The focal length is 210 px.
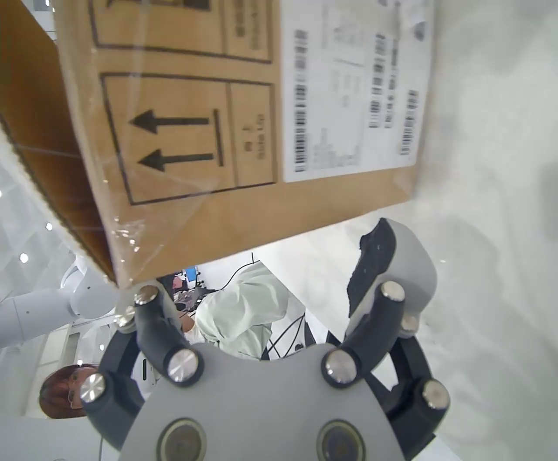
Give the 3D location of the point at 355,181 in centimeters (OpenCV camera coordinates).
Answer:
(3.9, -1.9, 9.6)

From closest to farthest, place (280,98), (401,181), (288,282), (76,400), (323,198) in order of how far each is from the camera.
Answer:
1. (280,98)
2. (323,198)
3. (401,181)
4. (288,282)
5. (76,400)

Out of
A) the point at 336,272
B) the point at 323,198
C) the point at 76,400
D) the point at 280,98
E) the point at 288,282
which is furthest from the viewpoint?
the point at 76,400

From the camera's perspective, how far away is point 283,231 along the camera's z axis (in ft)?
0.28

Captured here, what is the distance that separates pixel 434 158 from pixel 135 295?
16.5cm

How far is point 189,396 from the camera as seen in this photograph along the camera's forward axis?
5.0 cm

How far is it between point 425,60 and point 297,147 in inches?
3.56

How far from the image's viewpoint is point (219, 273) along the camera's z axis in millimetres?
3040

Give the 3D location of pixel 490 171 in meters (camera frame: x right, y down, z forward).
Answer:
(0.108, -0.025, 0.092)

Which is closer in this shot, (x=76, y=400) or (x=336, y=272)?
(x=336, y=272)

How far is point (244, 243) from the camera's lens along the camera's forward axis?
7.8cm

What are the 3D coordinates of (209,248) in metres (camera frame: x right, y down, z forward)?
(-0.022, 0.009, 0.072)

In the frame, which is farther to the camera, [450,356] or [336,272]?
[336,272]

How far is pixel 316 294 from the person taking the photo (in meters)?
0.25

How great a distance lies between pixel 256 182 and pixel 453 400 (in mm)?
201

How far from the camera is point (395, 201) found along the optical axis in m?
0.12

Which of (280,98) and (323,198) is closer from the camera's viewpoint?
(280,98)

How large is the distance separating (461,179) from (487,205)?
0.02 metres

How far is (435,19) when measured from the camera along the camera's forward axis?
0.09 m

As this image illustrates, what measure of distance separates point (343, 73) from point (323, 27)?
17 mm

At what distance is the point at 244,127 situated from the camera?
0.209ft

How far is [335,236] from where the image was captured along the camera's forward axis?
0.663ft
